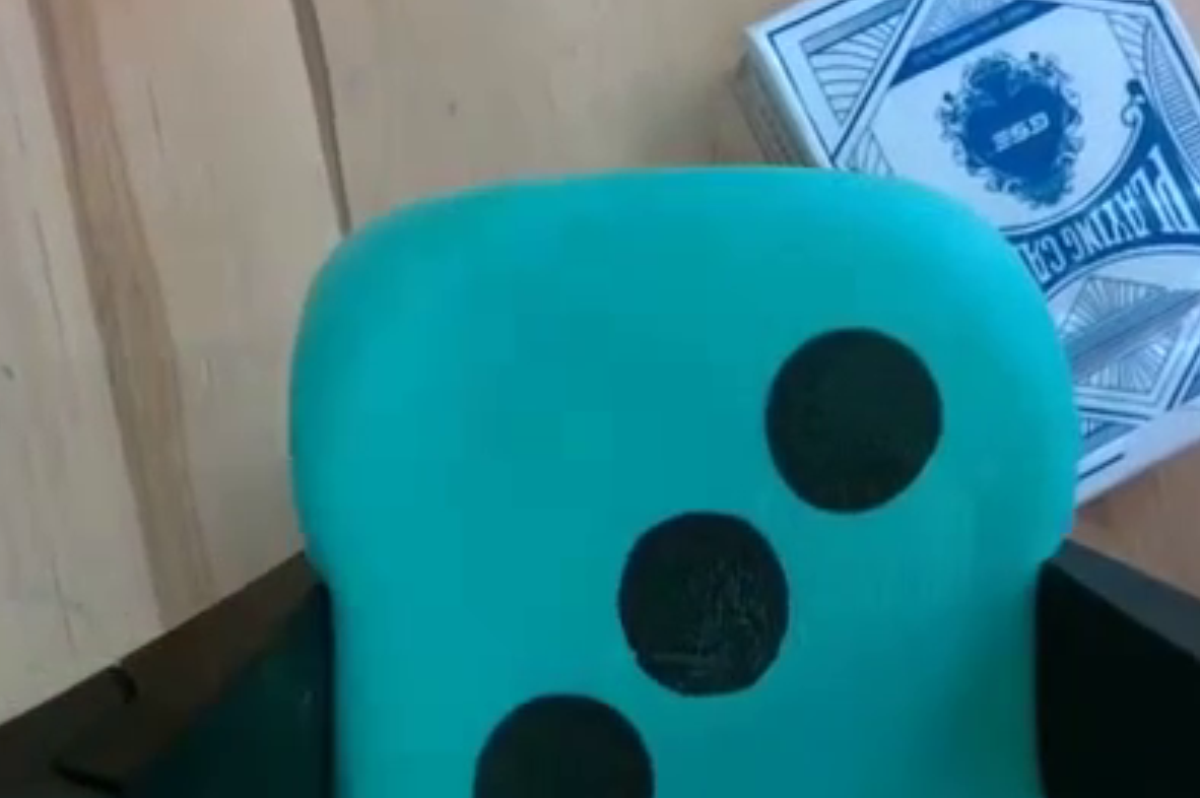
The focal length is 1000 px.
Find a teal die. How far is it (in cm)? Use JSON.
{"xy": [686, 412], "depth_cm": 9.0}
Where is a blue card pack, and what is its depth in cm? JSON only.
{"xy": [985, 74], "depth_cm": 15.6}
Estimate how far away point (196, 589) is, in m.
0.168
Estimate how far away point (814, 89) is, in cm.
15.6
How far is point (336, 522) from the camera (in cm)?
8.9
